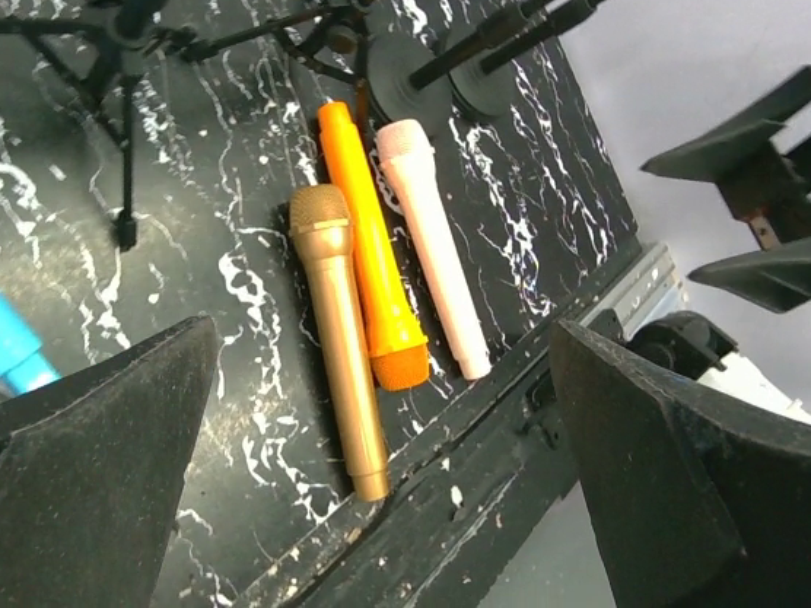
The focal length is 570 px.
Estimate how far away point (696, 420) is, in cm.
8.2
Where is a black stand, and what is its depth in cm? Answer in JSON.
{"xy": [115, 24], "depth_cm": 28.6}
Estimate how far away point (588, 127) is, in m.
0.76
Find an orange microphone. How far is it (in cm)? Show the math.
Pixel: (397, 341)
Opposite edges: (342, 102), (407, 388)
Span in pixels = √((407 − 342)² + (388 − 102)²) = 293 px
Actual span ≈ 23.3 cm
Depth = focal length × actual span ÷ span in pixels = 570 × 23.3 ÷ 293 = 45.3 cm
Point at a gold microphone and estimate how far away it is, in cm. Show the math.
Pixel: (320, 217)
Opposite edges: (312, 187), (375, 499)
Span in pixels = √((375 − 312)² + (499 − 187)²) = 318 px
Actual span ≈ 23.0 cm
Depth = focal length × actual span ÷ span in pixels = 570 × 23.0 ÷ 318 = 41.2 cm
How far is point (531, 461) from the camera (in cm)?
55.9
